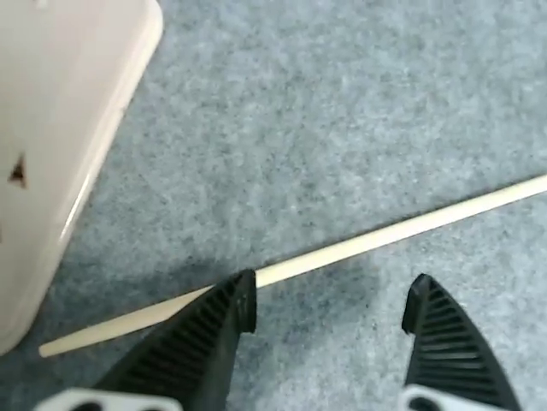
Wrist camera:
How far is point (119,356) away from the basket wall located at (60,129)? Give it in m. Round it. roughly 0.08 m
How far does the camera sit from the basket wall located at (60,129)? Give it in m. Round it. roughly 0.13 m
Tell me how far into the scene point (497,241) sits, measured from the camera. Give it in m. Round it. roughly 0.14 m
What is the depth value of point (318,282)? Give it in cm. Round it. roughly 13 cm
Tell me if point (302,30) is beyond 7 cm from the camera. yes
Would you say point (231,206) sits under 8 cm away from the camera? no
